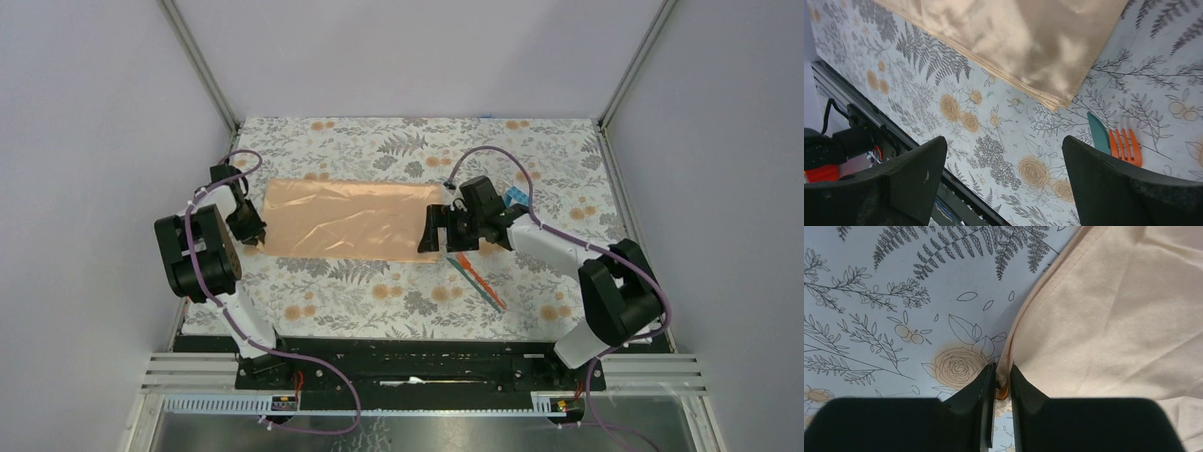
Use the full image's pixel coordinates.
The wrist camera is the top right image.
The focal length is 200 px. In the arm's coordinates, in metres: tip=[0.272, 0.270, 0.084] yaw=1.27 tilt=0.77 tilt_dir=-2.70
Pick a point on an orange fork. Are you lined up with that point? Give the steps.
Orange fork: pixel (1136, 157)
Where the gripper would land if lowered vertically: (1046, 112)
Gap right in the image ≈ 0.085 m
Gap up in the image ≈ -0.026 m
Image right, in the arm's axes = (cos(yaw), sin(yaw)) = (cos(1.27), sin(1.27)) = (0.296, 0.955)
Image up, in the arm's axes = (-sin(yaw), cos(yaw)) = (-0.955, 0.296)
Move = gap right · image right + gap up · image up = 0.085 · (0.296, 0.955) + (-0.026) · (-0.955, 0.296) = (0.050, 0.073) m
Goal = tip + move = (0.272, 0.270) + (0.050, 0.073) = (0.322, 0.343) m
Length of the move = √(0.050² + 0.073²) = 0.088 m
Lined up (within 0.02 m)? 0.088 ≥ 0.02, so no
